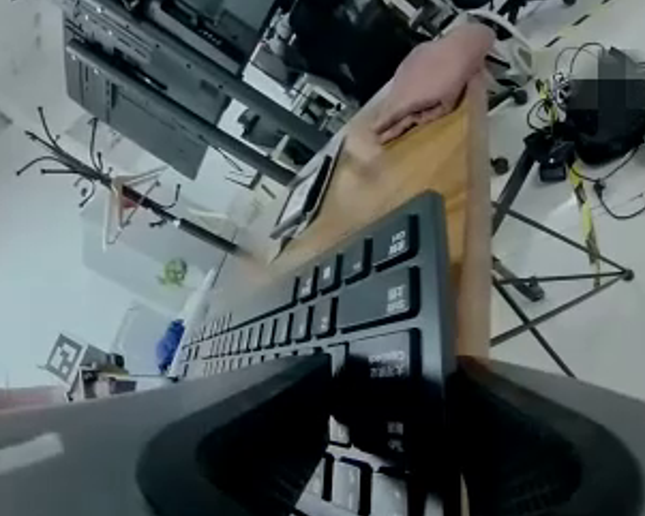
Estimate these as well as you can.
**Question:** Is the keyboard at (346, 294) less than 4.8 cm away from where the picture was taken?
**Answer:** nope

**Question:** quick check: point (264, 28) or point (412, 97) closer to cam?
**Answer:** point (412, 97)

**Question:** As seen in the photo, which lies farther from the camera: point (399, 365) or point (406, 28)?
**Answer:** point (406, 28)

